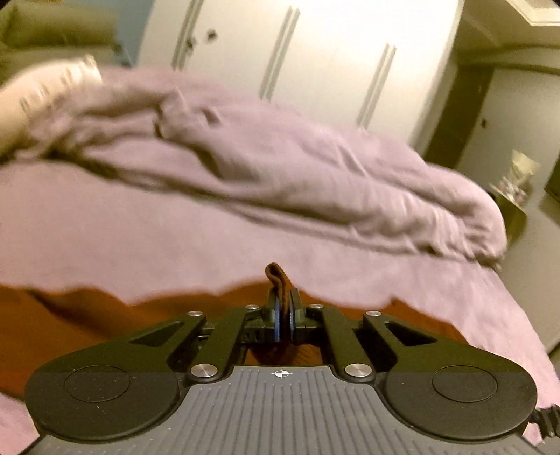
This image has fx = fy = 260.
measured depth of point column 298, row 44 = 1581 millimetres
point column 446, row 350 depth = 61 millimetres
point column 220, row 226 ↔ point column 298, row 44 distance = 1816 millimetres
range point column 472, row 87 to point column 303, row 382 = 3886 millimetres
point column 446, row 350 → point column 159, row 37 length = 2429 millimetres
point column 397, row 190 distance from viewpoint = 554 millimetres
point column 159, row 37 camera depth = 1535 millimetres
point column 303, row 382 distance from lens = 57 millimetres
